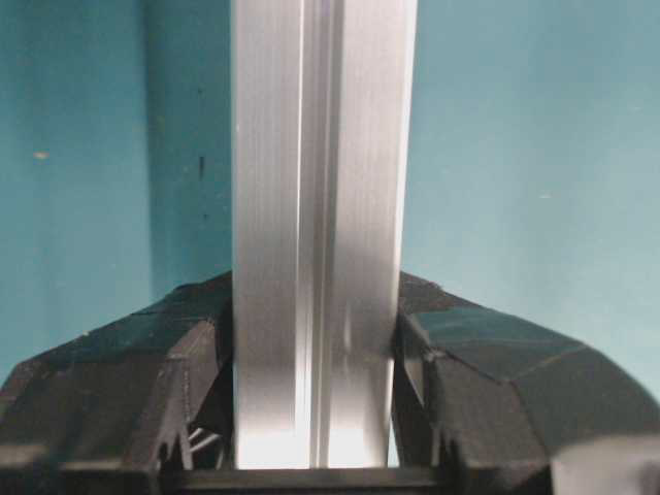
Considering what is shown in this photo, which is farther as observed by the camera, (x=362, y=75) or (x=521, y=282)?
(x=521, y=282)

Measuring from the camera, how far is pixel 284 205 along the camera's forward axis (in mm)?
111

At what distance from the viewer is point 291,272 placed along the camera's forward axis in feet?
0.37

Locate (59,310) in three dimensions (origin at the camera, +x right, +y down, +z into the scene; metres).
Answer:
(-0.078, 0.020, 0.196)

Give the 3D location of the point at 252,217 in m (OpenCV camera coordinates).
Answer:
(-0.011, -0.004, 0.111)

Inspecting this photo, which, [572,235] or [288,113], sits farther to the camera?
[572,235]

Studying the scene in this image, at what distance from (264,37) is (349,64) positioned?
14 mm

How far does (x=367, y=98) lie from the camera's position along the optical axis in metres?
0.11

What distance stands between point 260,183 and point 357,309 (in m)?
0.03

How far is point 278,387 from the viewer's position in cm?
11.6

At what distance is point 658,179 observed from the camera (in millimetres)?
185

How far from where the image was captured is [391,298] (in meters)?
0.11

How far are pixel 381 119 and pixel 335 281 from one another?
28mm

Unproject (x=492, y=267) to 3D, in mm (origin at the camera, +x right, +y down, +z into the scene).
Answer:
(51, 7, 193)

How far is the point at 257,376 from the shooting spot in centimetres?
11.6

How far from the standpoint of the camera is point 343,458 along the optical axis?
0.12 m

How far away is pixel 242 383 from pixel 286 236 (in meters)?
0.03

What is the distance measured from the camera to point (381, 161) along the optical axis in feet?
0.36
